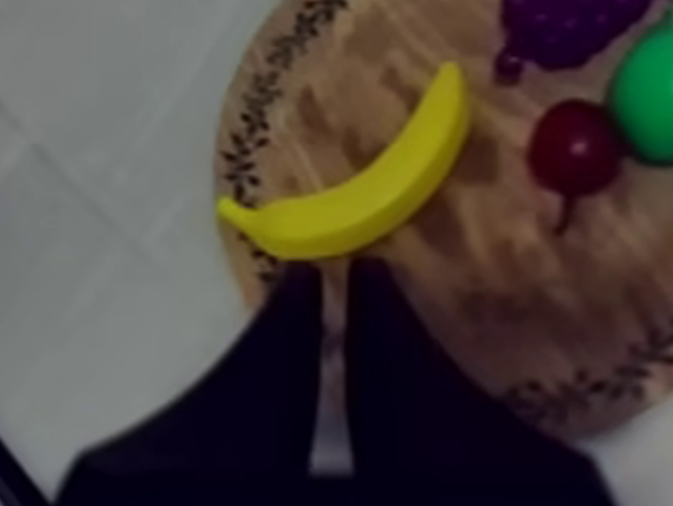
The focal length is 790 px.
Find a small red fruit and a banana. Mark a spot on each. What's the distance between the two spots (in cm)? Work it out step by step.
Small red fruit: pixel (574, 154), depth ≈ 36.3 cm
Banana: pixel (324, 223), depth ≈ 37.9 cm
Offset in the image plane ≈ 12.3 cm
Depth offset = 37.9 − 36.3 = 1.6 cm
Distance = √(offset in the image plane² + depth offset²) = √(12.3² + 1.6²) = 12.4 cm
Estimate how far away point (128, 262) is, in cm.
43.2
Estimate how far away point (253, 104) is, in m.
0.443
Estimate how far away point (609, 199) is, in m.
0.391
